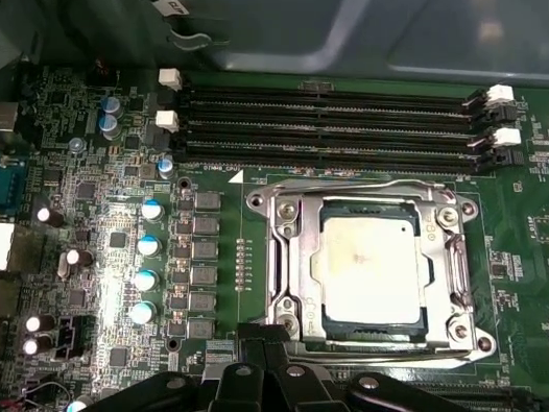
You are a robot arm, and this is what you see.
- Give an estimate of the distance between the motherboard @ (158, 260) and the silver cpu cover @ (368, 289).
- roughly 8.7 centimeters
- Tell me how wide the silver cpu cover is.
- roughly 8.2 centimeters
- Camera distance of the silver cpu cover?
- roughly 16.5 centimeters
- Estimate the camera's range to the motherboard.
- roughly 17.3 centimeters
